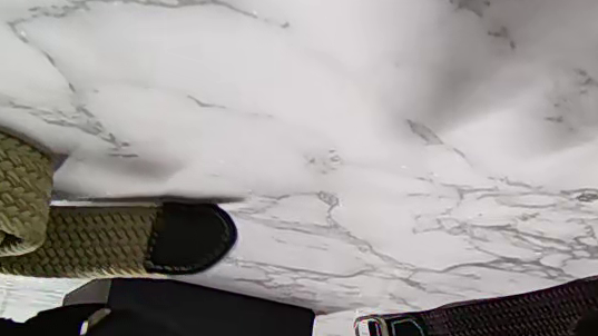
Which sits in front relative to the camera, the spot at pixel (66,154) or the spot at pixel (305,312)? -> the spot at pixel (66,154)
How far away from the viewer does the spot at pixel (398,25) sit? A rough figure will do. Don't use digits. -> one hundred forty-two millimetres
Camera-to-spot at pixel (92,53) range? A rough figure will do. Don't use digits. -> one hundred seventy-eight millimetres
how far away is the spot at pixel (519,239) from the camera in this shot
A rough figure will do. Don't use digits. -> two hundred fifty-nine millimetres
